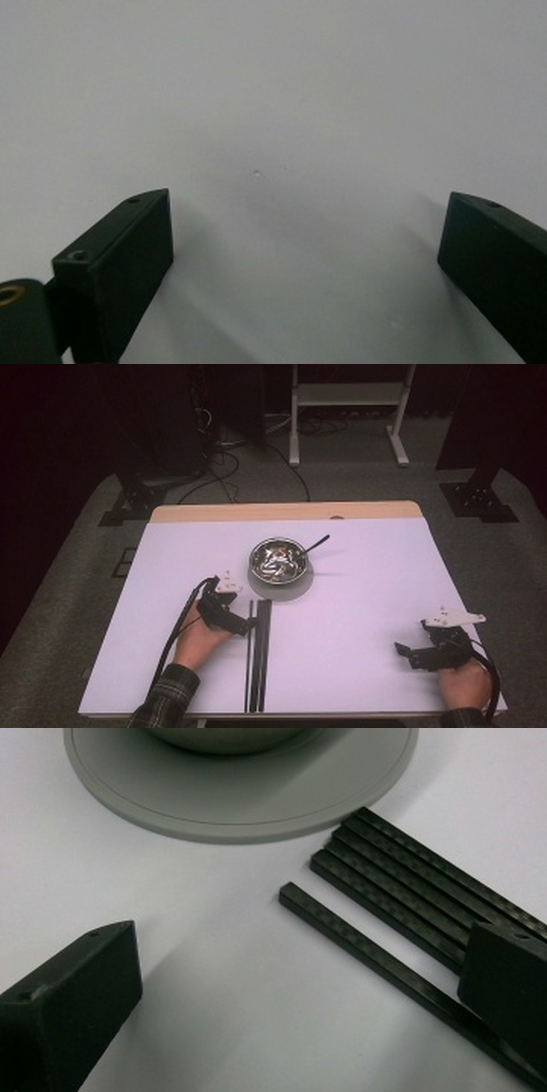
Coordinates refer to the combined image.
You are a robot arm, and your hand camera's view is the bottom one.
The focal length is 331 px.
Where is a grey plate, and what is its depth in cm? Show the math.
Pixel: (176, 812)
Edges: (85, 786), (391, 786)
Span in the image = 391 - 85 = 306 px
Real span ~ 11.9 cm
Depth = focal length * real span / span in the image = 331 * 11.9 / 306 = 12.9 cm
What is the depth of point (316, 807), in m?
0.12
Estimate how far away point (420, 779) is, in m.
0.13
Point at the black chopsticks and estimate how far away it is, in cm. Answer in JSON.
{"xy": [404, 890], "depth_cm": 10.7}
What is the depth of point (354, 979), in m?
0.10
